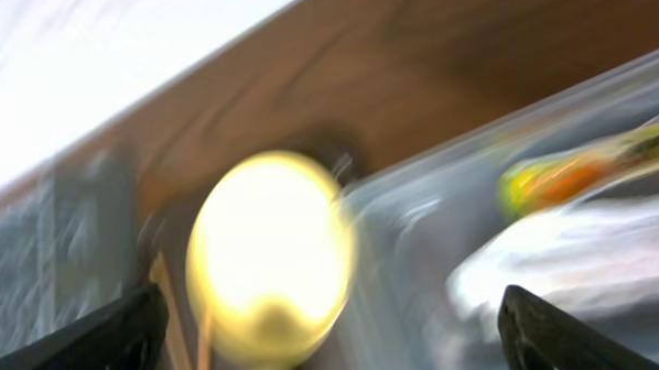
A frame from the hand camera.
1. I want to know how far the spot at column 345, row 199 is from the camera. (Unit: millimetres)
Estimated at 317mm.
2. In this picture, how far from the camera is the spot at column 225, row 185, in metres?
It's about 0.380m away.
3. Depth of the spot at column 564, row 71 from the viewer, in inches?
The camera is 10.3in from the spot at column 564, row 71.
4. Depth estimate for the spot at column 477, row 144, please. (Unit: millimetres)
About 269mm.
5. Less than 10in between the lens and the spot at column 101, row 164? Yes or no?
No
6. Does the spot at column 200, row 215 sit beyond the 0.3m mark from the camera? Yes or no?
Yes
